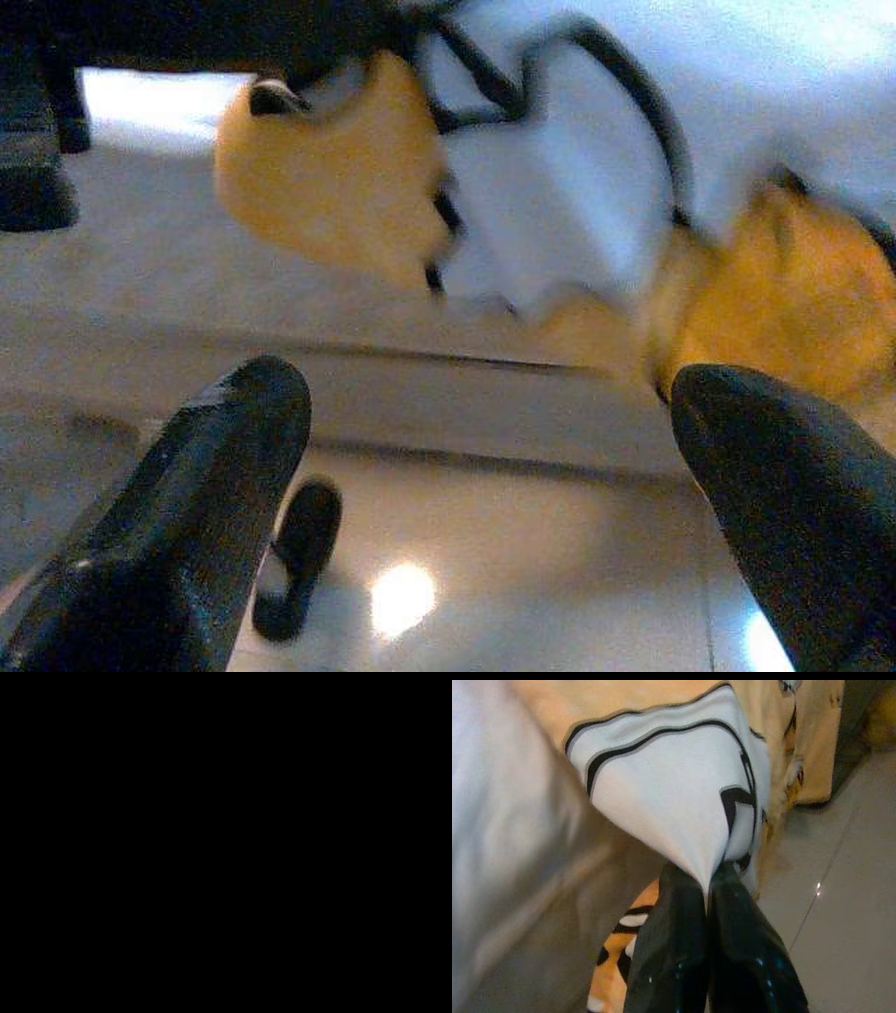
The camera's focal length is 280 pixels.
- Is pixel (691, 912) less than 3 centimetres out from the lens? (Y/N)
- N
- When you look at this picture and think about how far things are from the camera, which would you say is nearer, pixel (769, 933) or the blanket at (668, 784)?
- pixel (769, 933)
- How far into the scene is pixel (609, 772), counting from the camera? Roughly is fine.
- about 10 centimetres
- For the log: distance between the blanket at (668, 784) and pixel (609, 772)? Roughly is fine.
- about 2 centimetres
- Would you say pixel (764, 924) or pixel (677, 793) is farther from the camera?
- pixel (677, 793)
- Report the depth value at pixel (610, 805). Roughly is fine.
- about 10 centimetres
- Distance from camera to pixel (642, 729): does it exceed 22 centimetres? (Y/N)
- N
